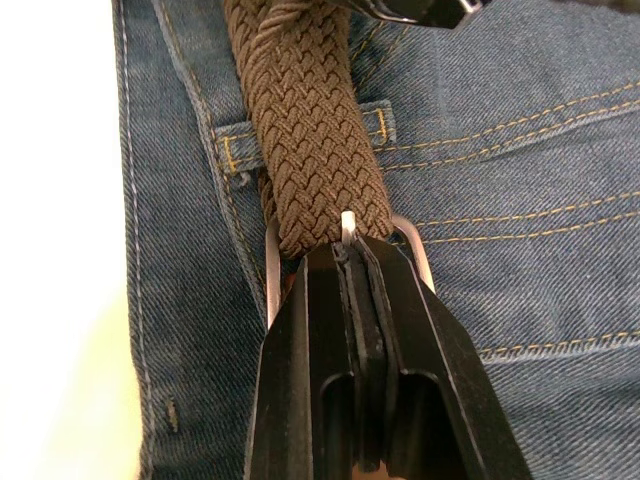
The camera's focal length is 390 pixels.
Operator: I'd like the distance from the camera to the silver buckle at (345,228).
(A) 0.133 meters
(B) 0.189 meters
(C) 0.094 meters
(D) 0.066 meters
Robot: (C)
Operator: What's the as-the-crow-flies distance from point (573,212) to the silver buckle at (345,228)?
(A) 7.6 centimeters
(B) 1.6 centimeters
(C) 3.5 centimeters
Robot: (A)
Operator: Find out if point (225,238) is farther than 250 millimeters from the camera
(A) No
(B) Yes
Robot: (A)
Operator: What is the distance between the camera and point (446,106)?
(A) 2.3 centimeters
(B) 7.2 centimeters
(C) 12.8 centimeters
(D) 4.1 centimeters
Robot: (C)
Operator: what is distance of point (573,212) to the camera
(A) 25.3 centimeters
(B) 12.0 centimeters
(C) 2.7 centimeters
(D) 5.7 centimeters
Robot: (B)
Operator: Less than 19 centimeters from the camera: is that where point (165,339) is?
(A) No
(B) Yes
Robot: (B)
